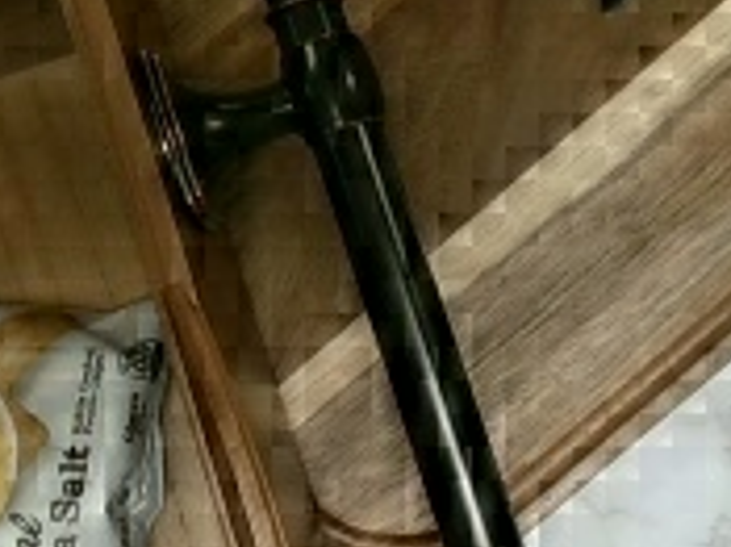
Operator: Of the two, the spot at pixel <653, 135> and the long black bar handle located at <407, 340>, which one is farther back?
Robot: The spot at pixel <653, 135>
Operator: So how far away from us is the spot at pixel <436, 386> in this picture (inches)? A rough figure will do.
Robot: About 14 inches
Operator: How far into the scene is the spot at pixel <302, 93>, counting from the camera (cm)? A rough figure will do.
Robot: About 37 centimetres
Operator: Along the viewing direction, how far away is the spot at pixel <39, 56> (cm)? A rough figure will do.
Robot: About 42 centimetres
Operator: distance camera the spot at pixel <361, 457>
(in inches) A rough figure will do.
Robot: About 17 inches
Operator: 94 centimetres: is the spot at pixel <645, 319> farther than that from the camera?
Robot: No
